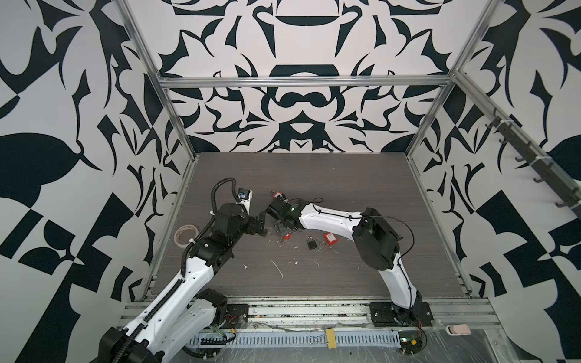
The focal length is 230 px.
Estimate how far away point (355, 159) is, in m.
1.246
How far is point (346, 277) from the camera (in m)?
0.839
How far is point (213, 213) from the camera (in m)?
0.590
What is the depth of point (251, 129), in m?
1.169
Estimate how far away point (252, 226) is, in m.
0.716
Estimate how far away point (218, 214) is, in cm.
58.0
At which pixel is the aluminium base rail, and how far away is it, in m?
(359, 322), 0.743 m
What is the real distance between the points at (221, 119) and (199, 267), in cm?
79.6
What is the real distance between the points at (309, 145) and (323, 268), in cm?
65.0
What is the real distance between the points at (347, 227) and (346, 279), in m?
0.370
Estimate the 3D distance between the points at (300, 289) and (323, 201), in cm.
32.1
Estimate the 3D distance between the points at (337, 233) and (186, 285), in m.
0.370
